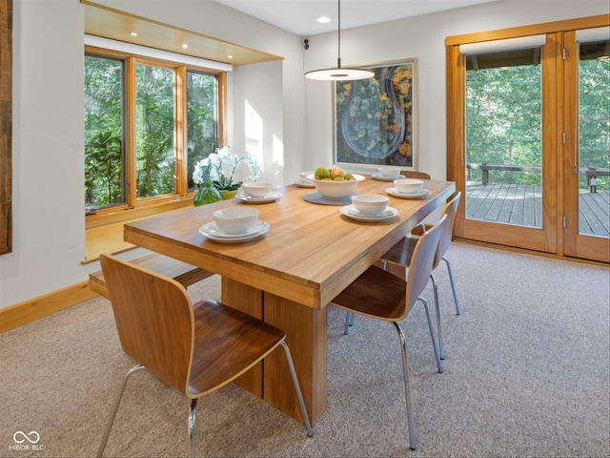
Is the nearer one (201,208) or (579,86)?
(201,208)

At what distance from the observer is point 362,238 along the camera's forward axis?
1438mm

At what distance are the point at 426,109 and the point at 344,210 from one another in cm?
278

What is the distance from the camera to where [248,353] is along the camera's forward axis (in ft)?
4.06

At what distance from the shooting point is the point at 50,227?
8.07 feet

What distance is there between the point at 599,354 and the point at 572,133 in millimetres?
2158

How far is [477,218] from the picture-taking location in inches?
158

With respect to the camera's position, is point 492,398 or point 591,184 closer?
point 492,398

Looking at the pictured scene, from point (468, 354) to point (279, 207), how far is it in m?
1.28

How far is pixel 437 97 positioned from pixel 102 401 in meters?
3.85

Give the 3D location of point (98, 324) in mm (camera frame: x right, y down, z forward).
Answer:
(-1275, 592, 2385)

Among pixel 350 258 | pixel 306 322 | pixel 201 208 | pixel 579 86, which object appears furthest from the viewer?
pixel 579 86

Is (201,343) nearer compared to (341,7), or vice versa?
(201,343)

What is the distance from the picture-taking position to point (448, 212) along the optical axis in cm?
192

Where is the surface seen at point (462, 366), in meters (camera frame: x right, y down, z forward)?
(0.80, 0.70, 1.95)

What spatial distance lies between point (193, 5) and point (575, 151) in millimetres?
3515

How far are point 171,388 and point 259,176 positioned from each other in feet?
10.4

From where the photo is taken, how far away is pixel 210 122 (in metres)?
4.56

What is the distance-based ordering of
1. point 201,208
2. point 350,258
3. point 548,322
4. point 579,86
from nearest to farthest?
point 350,258 → point 201,208 → point 548,322 → point 579,86

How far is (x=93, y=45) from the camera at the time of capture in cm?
315

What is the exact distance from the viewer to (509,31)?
3502mm

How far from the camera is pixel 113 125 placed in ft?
11.8

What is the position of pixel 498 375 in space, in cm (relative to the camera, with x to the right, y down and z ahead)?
(94, 71, 188)
